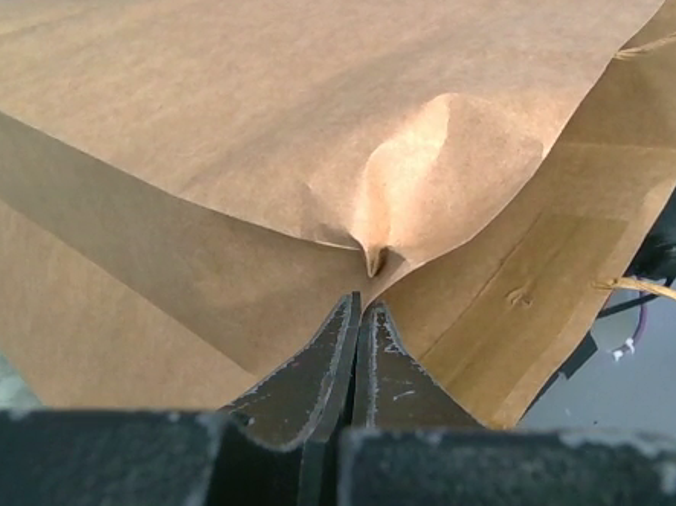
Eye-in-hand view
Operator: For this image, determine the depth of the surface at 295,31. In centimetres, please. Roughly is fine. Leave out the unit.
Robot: 21
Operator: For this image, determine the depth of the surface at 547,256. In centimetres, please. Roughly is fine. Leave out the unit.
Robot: 27
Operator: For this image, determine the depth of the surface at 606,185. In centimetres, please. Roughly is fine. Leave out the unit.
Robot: 29
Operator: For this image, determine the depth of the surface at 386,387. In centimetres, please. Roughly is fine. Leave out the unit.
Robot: 9
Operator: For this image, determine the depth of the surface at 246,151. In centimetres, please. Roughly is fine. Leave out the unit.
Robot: 17
